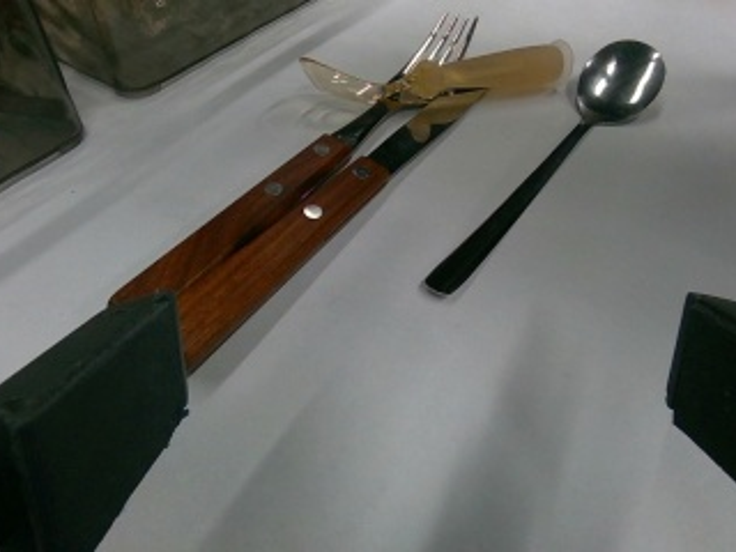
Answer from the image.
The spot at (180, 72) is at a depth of 216 mm.
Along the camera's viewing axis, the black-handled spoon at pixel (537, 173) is 200 mm out.
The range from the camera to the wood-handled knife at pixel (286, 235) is 153 mm.
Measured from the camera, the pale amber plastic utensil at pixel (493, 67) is 221 mm away.
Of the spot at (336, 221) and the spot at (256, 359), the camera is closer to the spot at (256, 359).
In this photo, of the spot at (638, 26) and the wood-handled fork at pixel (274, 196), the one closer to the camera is the wood-handled fork at pixel (274, 196).
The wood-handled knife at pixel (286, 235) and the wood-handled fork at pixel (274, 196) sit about 18 mm from each other.
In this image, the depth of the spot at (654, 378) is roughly 147 mm.
